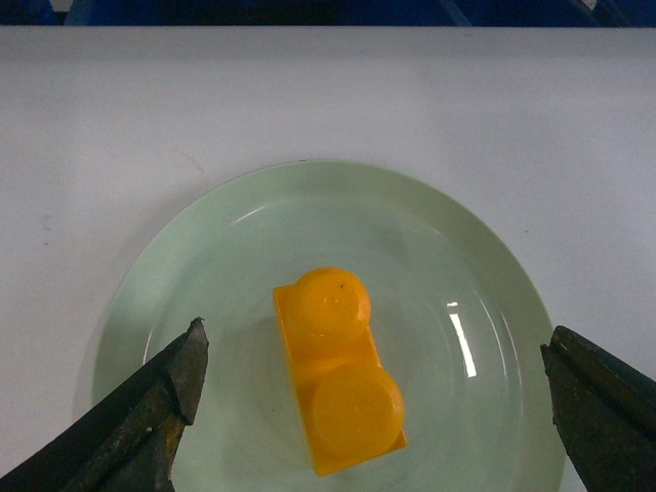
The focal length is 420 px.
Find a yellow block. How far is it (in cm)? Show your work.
Pixel: (339, 373)
Edge pixels: (315, 270), (365, 460)
Apparent size = sqrt((365 - 315)^2 + (460 - 270)^2) = 196 px
Actual size: about 5.6 cm
Distance = focal length * actual size / apparent size = 420 * 5.6 / 196 = 12.0 cm
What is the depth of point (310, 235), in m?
0.197
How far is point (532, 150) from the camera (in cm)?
24.9
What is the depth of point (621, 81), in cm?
28.9
